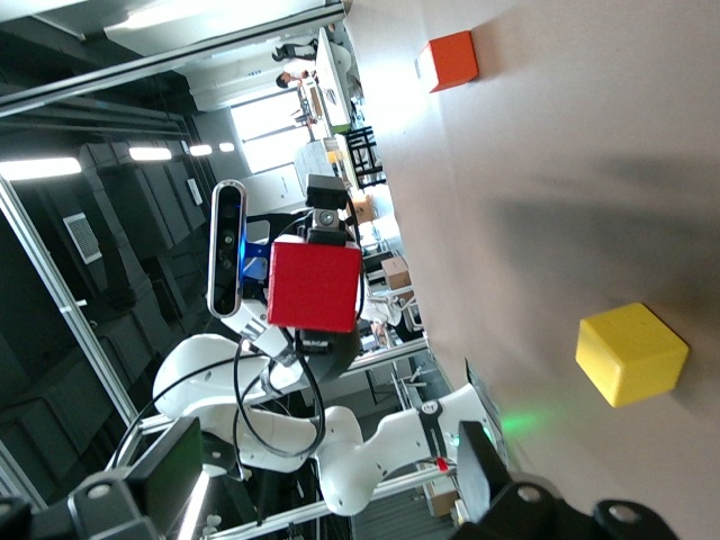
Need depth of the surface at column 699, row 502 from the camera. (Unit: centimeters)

32.4 cm

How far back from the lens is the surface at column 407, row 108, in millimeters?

832 mm

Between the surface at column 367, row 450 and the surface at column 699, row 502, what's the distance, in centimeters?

61.0 cm

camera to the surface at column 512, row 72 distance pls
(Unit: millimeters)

405 mm

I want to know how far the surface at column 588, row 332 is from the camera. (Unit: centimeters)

31.3 cm

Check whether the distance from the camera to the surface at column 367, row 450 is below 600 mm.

nope

